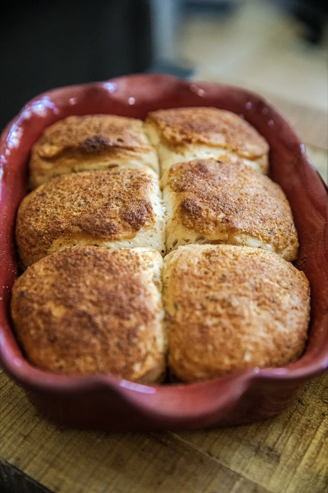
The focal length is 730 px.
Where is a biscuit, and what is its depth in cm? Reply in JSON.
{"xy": [93, 313], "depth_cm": 42.9}
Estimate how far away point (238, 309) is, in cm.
43.1
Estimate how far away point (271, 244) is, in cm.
49.2
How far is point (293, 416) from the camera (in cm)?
45.8
